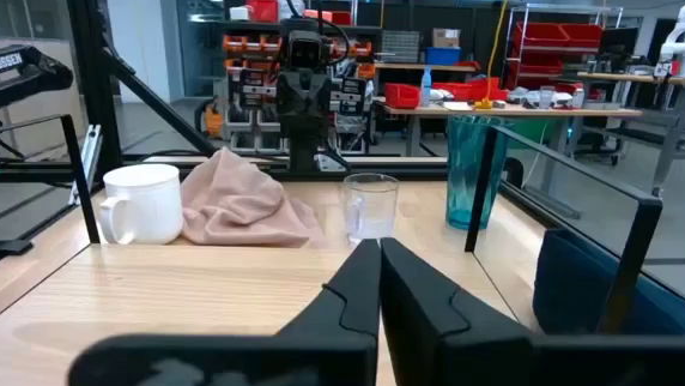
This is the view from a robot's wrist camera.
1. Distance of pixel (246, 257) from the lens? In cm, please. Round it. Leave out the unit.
39
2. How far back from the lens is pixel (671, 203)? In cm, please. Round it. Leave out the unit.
323
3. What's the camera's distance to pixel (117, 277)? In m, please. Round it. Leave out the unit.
0.35
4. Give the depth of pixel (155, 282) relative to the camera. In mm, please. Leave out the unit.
341
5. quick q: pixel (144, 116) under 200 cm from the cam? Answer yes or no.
No.
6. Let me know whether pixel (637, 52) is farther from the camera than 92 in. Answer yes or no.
Yes.
